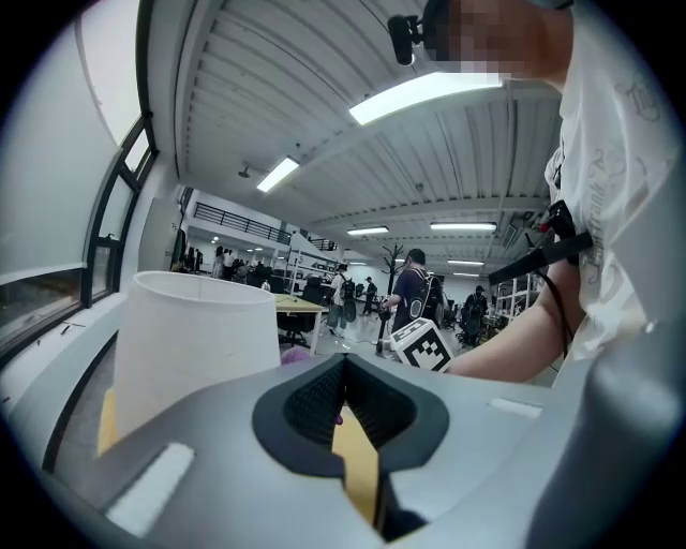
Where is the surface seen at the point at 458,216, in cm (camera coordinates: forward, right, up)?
(278.6, 236.7, 117.8)

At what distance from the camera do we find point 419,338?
181 mm

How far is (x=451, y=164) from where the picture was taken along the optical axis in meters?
1.653

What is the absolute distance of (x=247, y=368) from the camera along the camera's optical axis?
0.108 meters

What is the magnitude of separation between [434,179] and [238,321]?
9.306ft

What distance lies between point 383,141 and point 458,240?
3.622 meters

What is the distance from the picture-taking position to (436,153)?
1568 millimetres

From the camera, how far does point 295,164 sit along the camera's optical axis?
1798mm

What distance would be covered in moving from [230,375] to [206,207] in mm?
6556

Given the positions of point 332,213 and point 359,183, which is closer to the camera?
point 359,183

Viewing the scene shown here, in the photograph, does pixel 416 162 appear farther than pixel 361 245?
No

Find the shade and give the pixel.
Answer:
[192, 342]

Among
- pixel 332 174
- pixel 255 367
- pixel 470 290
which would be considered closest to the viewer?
pixel 255 367

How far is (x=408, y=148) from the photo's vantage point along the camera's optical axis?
1.622m

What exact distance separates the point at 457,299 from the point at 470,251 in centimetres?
172.4

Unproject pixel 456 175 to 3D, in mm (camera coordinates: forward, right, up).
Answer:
(1808, 1617, 1399)

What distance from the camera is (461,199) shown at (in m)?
2.292

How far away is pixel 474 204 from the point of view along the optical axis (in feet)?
7.068
